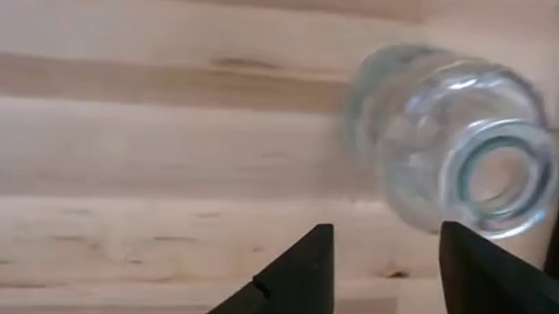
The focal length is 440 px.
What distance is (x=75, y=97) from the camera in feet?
0.653

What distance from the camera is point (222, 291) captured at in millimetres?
233

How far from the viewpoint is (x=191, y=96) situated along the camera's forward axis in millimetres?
201

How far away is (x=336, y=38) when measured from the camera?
0.643 feet

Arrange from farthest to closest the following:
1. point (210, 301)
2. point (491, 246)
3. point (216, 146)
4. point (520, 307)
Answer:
point (210, 301) > point (216, 146) > point (491, 246) > point (520, 307)

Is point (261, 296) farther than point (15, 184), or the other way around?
point (15, 184)

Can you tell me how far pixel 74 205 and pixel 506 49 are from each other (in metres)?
0.214

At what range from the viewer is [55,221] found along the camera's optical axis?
216mm

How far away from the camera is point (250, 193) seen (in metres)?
0.217

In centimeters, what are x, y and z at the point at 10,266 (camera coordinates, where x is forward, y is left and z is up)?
(22.2, 12.2, -5.0)

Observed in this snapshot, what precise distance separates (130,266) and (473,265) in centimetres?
18.5

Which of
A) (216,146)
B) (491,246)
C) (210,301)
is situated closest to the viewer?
(491,246)

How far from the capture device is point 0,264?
22.1cm

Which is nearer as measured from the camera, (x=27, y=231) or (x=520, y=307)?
(x=520, y=307)

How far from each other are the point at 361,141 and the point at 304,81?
1.58 inches

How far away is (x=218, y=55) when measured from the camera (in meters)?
0.196

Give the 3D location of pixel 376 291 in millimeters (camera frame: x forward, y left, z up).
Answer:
(239, -54, -75)

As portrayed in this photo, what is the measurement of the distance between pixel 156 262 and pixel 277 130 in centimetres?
8.8

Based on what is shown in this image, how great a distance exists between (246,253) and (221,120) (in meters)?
0.068

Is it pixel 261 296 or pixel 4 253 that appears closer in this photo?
pixel 261 296

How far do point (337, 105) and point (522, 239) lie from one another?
0.134m

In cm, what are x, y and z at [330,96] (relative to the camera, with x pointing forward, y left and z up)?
(20.4, -2.4, 2.8)

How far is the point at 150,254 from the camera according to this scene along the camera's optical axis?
22.4 centimetres
